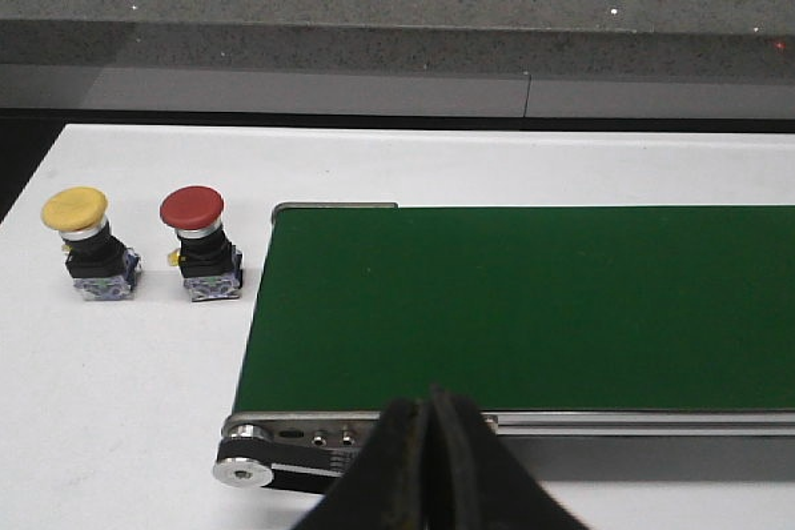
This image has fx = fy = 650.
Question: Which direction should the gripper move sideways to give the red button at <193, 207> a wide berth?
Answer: right

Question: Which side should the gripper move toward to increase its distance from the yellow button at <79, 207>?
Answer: right

